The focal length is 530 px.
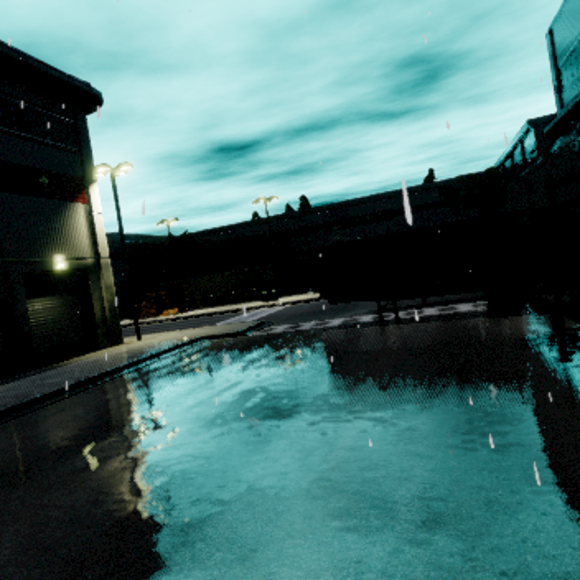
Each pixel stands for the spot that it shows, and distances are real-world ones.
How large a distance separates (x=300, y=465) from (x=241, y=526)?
72.4 inches

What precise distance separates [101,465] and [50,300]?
17682mm

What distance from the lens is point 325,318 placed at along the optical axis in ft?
94.8

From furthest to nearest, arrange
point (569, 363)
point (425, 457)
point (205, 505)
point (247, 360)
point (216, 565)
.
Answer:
point (247, 360) > point (569, 363) > point (425, 457) > point (205, 505) > point (216, 565)

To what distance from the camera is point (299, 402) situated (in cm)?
1116

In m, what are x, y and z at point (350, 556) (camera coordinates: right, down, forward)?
(0.52, 2.50, 5.06)

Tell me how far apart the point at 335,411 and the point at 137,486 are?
4199 millimetres

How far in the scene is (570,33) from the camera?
109 ft

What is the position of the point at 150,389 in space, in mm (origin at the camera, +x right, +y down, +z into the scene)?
(-4105, 2920, 14786)

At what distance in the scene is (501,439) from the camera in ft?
25.6

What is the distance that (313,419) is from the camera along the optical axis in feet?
32.1

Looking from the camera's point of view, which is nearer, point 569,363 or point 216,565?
point 216,565

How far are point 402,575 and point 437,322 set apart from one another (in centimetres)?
1706

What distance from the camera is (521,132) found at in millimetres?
72246

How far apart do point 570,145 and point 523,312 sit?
13547 millimetres

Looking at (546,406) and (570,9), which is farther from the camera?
(570,9)

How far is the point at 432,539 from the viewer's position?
5252mm

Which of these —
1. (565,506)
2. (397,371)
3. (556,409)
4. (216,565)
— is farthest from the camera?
(397,371)

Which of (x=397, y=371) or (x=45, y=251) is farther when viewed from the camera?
(x=45, y=251)

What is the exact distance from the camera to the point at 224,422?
1026 cm

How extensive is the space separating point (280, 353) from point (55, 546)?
42.7 ft

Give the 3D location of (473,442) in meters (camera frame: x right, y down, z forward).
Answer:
(2.43, 2.11, 7.77)

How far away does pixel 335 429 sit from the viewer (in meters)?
9.05
